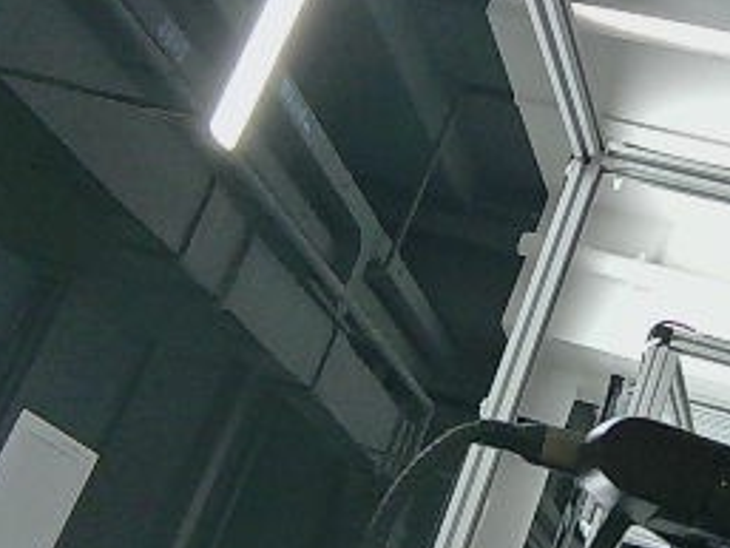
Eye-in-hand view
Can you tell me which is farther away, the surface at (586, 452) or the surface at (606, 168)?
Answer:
surface at (606, 168)
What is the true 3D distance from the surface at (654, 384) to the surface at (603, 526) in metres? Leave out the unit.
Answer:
1.7
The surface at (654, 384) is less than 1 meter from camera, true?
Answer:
No
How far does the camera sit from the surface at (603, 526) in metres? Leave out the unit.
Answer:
0.4
